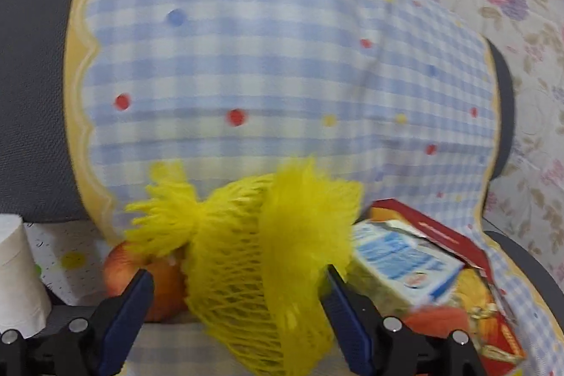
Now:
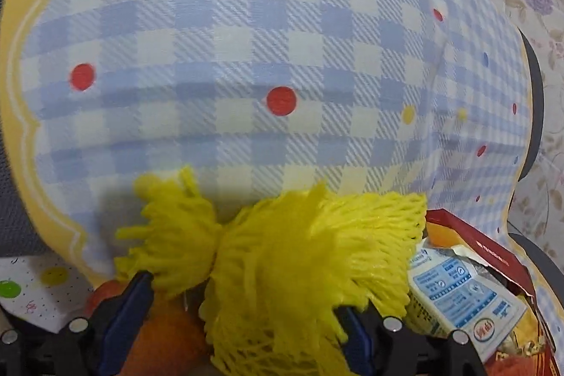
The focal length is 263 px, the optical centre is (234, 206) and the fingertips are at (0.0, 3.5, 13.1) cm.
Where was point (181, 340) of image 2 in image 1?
[172, 286]
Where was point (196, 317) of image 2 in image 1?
[179, 271]
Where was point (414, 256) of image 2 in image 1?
[357, 231]
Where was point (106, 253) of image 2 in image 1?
[126, 217]
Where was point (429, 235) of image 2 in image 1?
[373, 216]
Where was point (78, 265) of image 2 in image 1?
[104, 227]
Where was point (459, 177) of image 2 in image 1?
[409, 173]
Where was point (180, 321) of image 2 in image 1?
[171, 271]
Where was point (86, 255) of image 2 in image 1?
[113, 217]
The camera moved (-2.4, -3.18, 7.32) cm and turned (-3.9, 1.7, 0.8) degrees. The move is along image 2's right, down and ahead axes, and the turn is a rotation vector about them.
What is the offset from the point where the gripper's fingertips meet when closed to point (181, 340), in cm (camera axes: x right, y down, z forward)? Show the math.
Same point in image 1: (172, 286)
Lens distortion: too large to triangulate
Depth ≈ 14.3 cm
Right of the camera ≈ -3.2 cm
Down from the camera ≈ 8.1 cm
From the fingertips = (right, down, depth) - fingertips = (-3.2, 8.1, 14.3) - (0.0, 3.5, 13.1) = (-3.2, 4.6, 1.2) cm
Between the fingers? no
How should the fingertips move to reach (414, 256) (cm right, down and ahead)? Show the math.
Same point in image 1: (357, 231)
Lens distortion: too large to triangulate
Depth ≈ 15.6 cm
Right of the camera ≈ 13.1 cm
Down from the camera ≈ 3.6 cm
From the fingertips = (right, down, depth) - fingertips = (13.1, 3.6, 15.6) - (0.0, 3.5, 13.1) = (13.1, 0.1, 2.5) cm
Between the fingers? no
